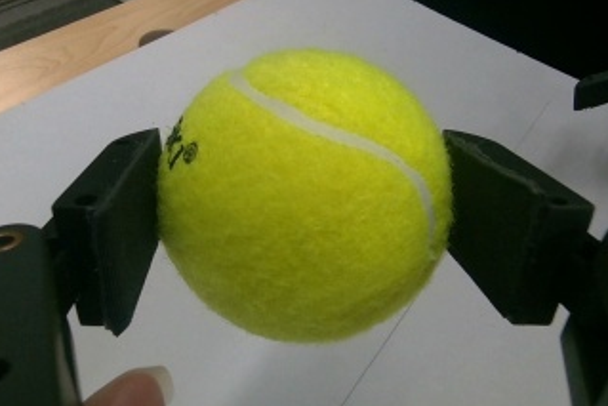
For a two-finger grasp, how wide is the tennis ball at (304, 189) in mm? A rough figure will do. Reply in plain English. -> Around 66 mm, I'd say.
